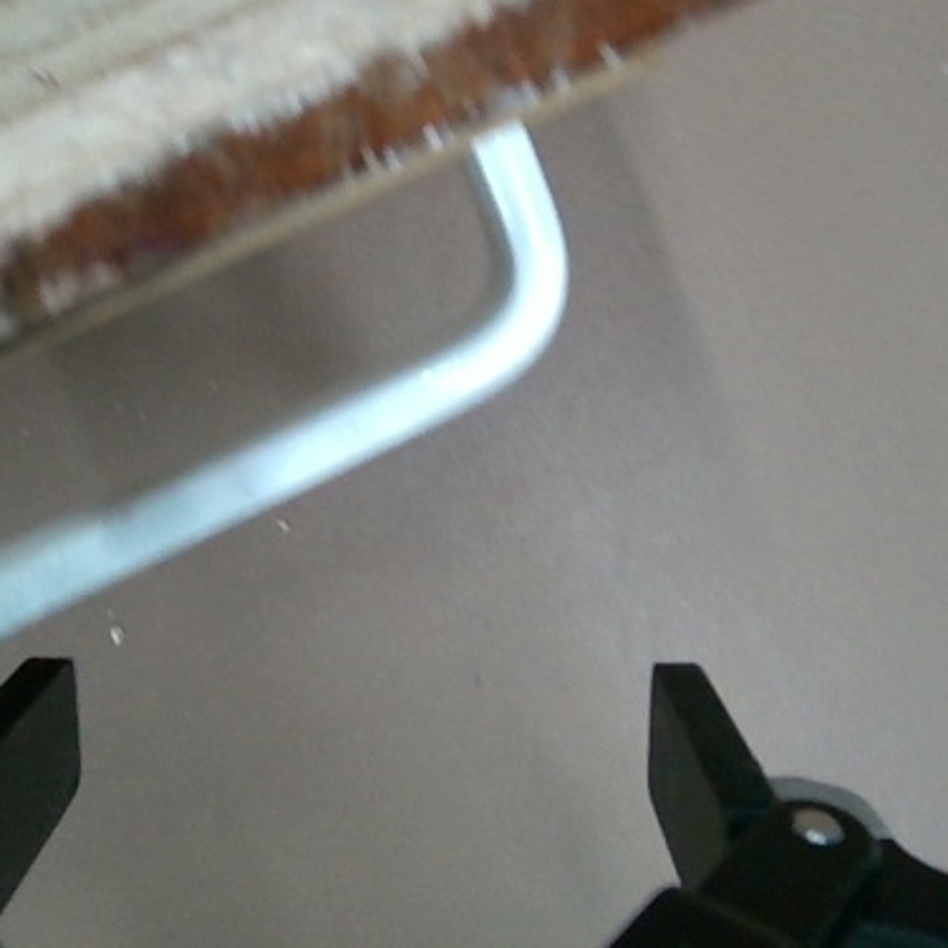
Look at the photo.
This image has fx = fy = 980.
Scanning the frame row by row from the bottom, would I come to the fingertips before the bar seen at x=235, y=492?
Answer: Yep
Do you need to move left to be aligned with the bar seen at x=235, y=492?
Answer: Yep
